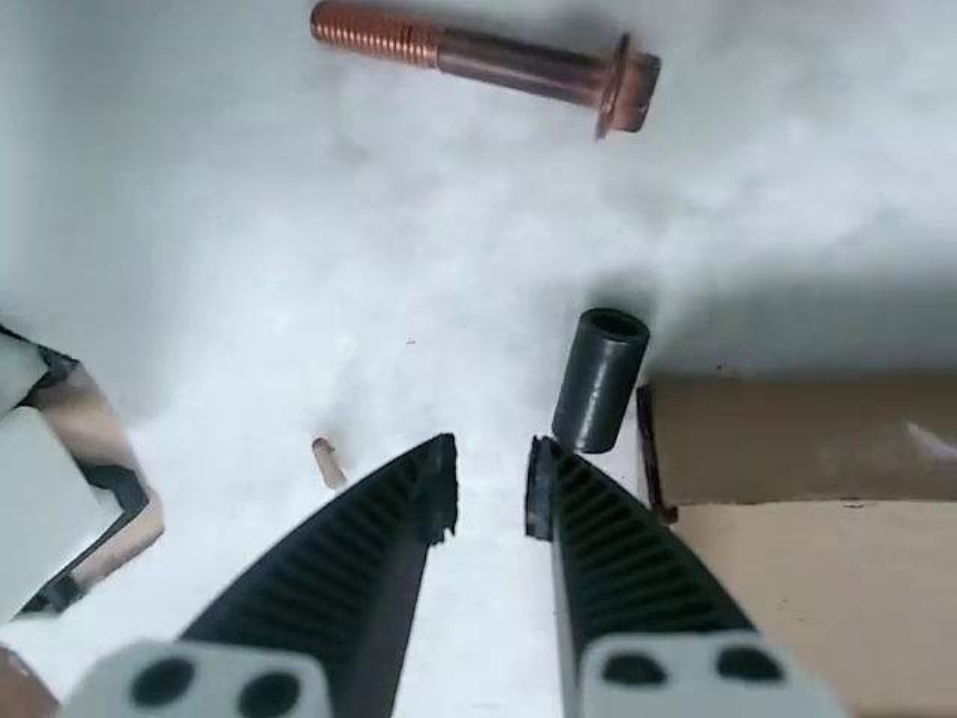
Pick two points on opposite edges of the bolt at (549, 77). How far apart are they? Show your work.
Real span ~ 6.1 cm
Opposite edges: (361, 54), (654, 91)
Span in the image = sqrt((654 - 361)**2 + (91 - 54)**2) = 295 px
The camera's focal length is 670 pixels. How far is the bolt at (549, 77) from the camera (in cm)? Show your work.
Depth = focal length * real span / span in the image = 670 * 6.1 / 295 = 13.9 cm
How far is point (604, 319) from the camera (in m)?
0.164
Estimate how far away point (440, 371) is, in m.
0.181
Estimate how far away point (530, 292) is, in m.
0.167
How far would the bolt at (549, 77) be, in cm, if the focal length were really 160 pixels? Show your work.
Depth = focal length * real span / span in the image = 160 * 6.1 / 295 = 3.3 cm
